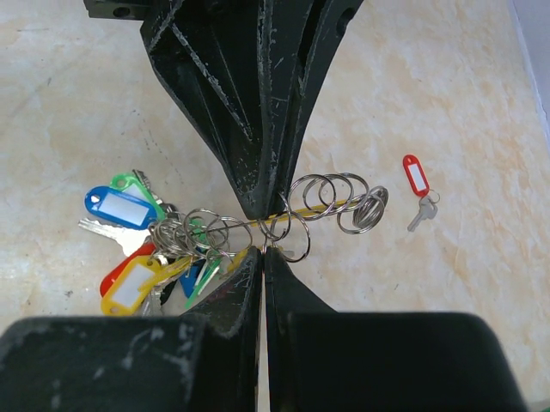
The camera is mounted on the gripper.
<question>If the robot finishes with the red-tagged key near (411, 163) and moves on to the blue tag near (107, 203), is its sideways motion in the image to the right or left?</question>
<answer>left</answer>
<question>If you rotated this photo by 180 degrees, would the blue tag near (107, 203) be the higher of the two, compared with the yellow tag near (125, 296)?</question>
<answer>no</answer>
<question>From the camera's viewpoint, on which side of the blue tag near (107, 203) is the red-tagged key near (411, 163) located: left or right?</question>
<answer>right</answer>
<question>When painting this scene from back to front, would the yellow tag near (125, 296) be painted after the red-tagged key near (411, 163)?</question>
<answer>yes</answer>
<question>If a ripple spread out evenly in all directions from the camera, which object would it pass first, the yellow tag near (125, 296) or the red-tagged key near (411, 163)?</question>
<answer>the yellow tag</answer>
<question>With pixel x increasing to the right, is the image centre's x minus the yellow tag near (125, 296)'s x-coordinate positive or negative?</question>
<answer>positive</answer>
